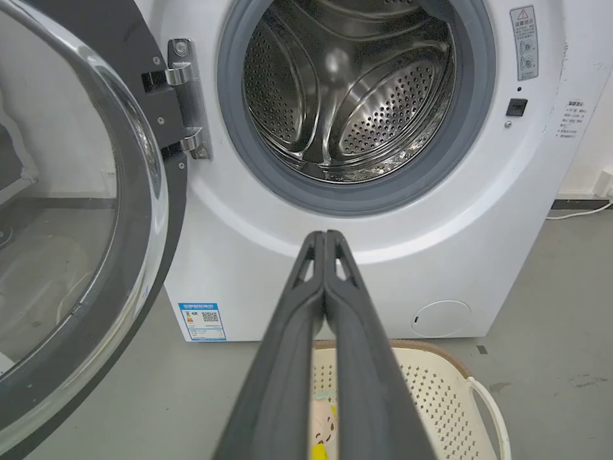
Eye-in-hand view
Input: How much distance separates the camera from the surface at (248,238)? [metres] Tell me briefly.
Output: In this image, the depth of the surface at (248,238) is roughly 0.473 m.
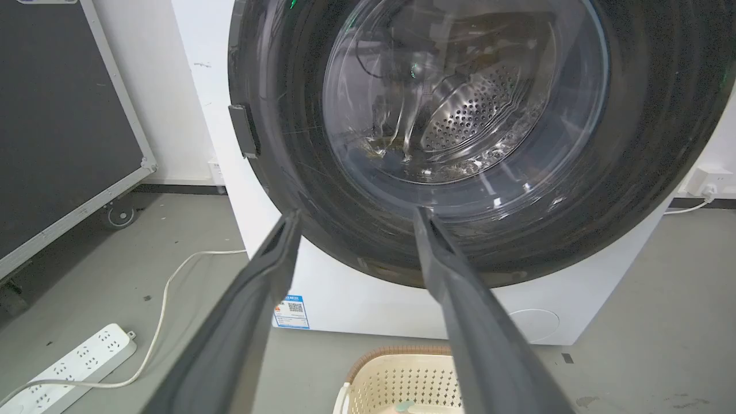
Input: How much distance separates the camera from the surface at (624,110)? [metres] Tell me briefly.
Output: In this image, the depth of the surface at (624,110) is roughly 0.276 m.
